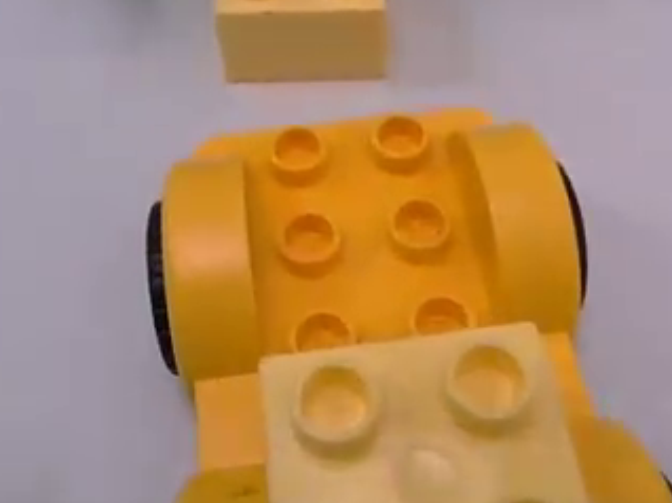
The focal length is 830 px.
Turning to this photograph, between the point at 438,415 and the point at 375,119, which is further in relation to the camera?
the point at 375,119

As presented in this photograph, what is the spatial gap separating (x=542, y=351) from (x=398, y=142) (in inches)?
1.96

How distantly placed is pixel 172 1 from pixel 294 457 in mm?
124

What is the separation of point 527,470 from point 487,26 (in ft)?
0.371

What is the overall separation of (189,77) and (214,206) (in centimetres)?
6.3

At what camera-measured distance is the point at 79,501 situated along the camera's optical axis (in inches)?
4.93

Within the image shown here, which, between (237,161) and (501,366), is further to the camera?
(237,161)

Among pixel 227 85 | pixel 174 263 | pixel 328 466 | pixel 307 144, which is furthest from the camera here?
pixel 227 85

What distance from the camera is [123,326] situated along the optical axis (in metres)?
0.140

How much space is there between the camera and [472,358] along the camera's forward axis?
0.094 m

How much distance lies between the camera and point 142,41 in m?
0.174

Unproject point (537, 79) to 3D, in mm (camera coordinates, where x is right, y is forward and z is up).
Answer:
(41, 166, 35)

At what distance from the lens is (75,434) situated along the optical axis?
0.130m

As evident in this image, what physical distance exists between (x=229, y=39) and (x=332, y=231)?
0.179ft

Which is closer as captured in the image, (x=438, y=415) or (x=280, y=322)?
(x=438, y=415)

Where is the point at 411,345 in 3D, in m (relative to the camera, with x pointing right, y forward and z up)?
(0.008, 0.094, -0.010)

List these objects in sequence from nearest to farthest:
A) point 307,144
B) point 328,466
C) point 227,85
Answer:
1. point 328,466
2. point 307,144
3. point 227,85

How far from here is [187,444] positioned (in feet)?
0.423

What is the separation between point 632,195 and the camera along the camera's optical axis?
0.150 m

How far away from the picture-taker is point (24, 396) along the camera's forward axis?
134 mm

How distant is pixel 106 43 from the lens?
174 millimetres

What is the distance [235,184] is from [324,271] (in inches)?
0.69

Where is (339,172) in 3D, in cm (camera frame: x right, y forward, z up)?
(0.1, 12.9, 1.3)
